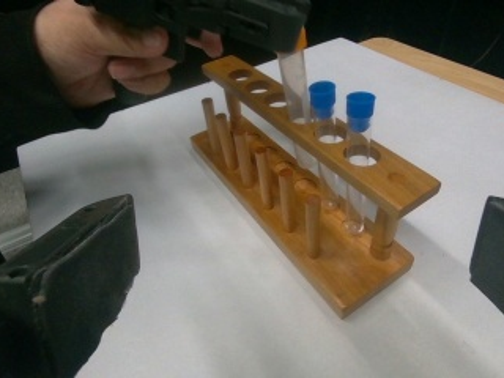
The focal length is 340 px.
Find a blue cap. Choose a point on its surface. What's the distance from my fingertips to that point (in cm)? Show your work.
Where the fingertips would meet: at (295, 208), depth ≈ 11.2 cm
Blue cap: at (323, 88), depth ≈ 20.6 cm
Ahead = object depth − fingertip depth = 20.6 − 11.2 = 9.4 cm
Right of the fingertips ≈ 2.4 cm
Down from the fingertips ≈ -6.7 cm
Total distance = √(ahead² + right² + down²) = √(9.4² + 2.4² + (-6.7)²) = 11.8 cm
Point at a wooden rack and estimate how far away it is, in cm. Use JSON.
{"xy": [348, 263], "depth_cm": 24.0}
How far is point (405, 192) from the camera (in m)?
0.188
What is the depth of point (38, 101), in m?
0.243
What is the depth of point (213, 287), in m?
0.250
